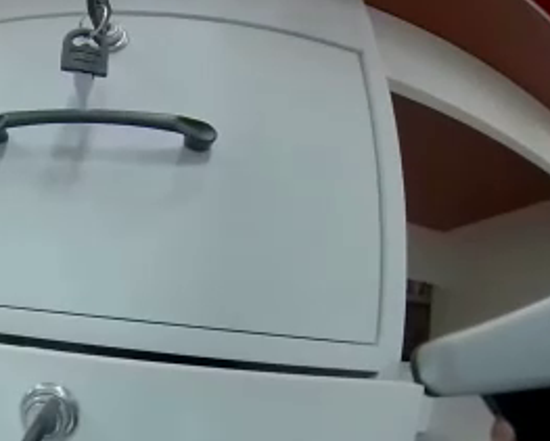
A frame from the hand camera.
Give a pixel on a key, and its distance along the optical axis in centimeters. Answer: (42, 412), 7.0 cm
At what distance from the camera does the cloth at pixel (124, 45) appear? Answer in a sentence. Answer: I can't spot any cloth.
